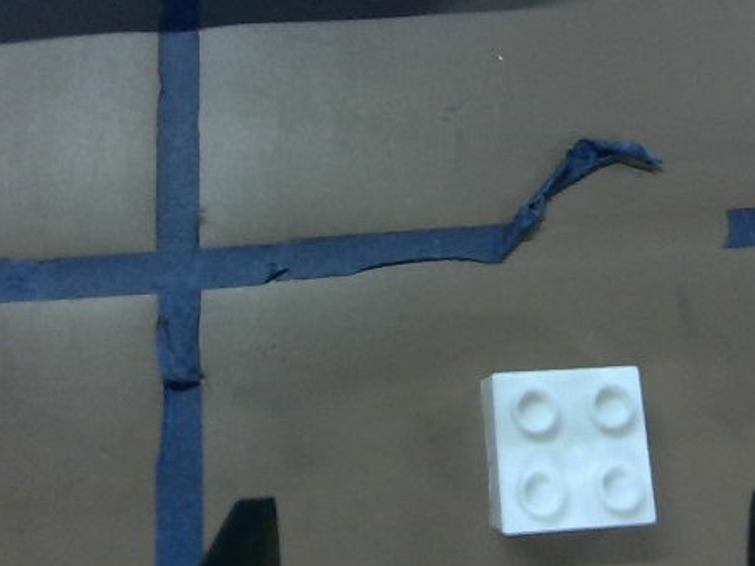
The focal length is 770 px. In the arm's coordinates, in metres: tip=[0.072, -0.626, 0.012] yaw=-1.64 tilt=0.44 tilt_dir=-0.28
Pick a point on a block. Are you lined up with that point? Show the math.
Block: pixel (566, 430)
Spot straight below the gripper: (509, 513)
Offset right in the image ≈ 0.012 m
Offset up in the image ≈ 0.017 m
Image right, in the arm's axes = (cos(yaw), sin(yaw)) = (cos(-1.64), sin(-1.64)) = (-0.069, -0.998)
Image up, in the arm's axes = (-sin(yaw), cos(yaw)) = (0.998, -0.069)
Move = offset right × image right + offset up × image up = 0.012 × (-0.069, -0.998) + 0.017 × (0.998, -0.069) = (0.016, -0.013) m
New position = tip + move = (0.072, -0.626) + (0.016, -0.013) = (0.088, -0.639) m
Distance to move = √(0.016² + (-0.013)²) = 0.021 m
Lined up (within 0.02 m)? 0.021 ≥ 0.02, so no
